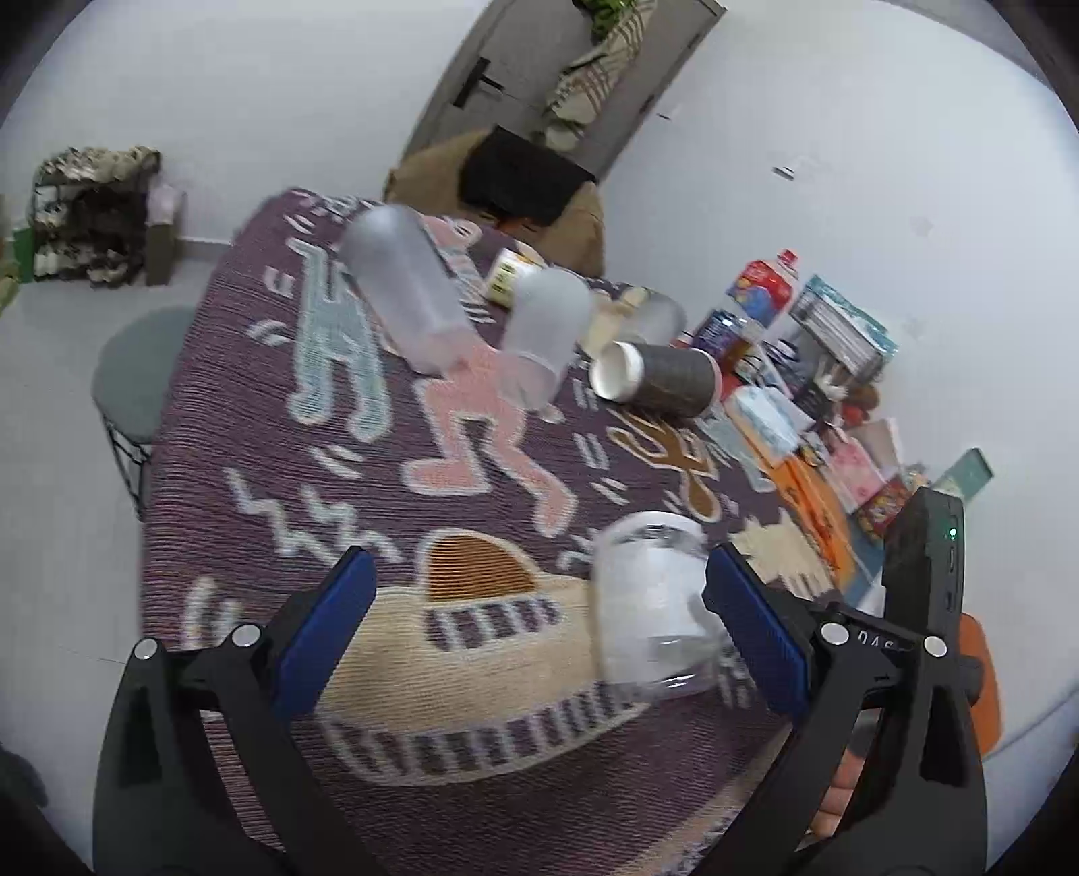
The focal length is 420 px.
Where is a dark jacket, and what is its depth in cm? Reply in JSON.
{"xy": [520, 176], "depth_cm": 91.3}
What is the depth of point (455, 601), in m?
0.21
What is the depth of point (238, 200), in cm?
114.7
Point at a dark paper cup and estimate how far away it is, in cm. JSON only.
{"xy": [658, 381], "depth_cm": 42.0}
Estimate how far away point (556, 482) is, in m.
0.31
